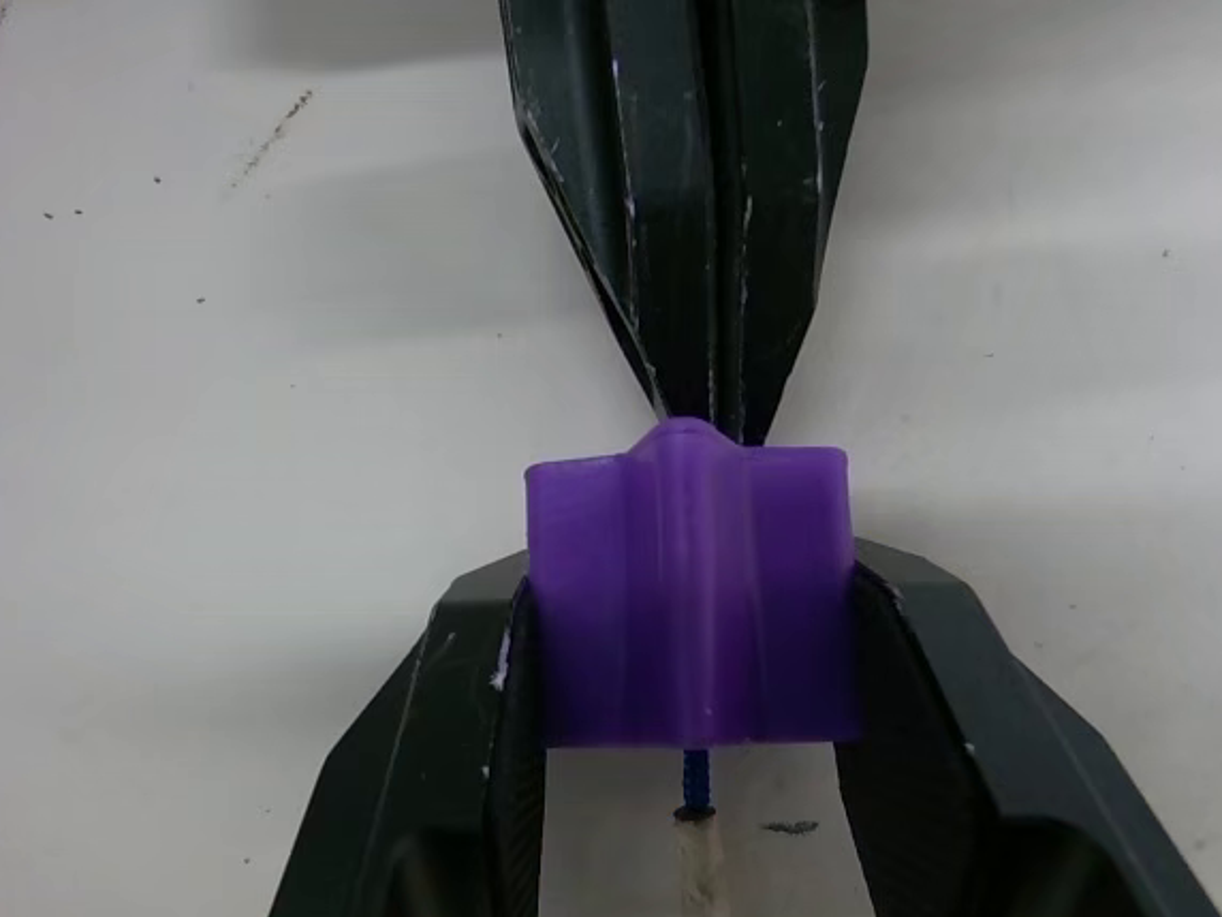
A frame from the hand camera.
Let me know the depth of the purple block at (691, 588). Around 7.5 centimetres
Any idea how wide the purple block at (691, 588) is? Around 3.1 centimetres
